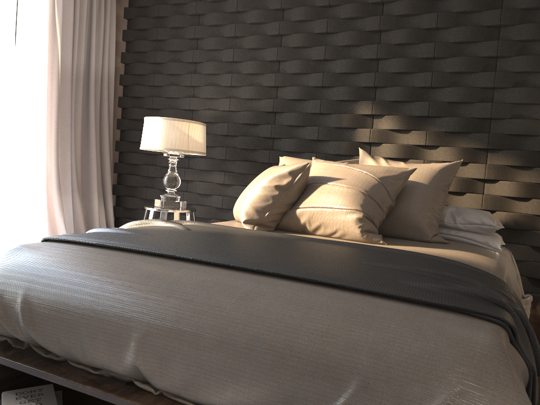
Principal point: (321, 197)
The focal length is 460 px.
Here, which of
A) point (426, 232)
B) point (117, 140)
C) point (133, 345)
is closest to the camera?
point (133, 345)

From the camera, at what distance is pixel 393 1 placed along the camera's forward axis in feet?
10.7

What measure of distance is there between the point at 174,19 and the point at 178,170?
1286mm

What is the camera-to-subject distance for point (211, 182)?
152 inches

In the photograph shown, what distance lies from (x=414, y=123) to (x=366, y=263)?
1.82 meters

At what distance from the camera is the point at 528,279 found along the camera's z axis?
2.95 m

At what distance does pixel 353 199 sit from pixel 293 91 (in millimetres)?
1529

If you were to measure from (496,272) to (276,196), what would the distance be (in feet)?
3.64

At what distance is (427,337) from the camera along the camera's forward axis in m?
1.15

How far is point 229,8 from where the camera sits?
148 inches

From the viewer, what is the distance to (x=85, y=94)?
3994mm

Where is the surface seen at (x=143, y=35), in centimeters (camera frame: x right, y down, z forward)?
(-158, -145, 413)

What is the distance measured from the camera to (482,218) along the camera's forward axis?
2.61m

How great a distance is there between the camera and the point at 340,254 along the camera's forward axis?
1.74 metres

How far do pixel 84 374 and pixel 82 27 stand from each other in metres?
3.39

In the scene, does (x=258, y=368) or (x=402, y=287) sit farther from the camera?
(x=402, y=287)

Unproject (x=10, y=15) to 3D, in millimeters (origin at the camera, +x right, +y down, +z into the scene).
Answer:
(-2185, -1285, 3269)

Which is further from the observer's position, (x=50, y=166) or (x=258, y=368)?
(x=50, y=166)

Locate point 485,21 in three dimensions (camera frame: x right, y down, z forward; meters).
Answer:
(1.07, -1.15, 3.03)

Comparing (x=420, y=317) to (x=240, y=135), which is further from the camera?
(x=240, y=135)

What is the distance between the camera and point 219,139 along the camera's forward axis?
3.82 m

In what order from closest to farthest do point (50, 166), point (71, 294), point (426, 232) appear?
point (71, 294) < point (426, 232) < point (50, 166)

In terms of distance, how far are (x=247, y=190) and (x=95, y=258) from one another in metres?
1.01
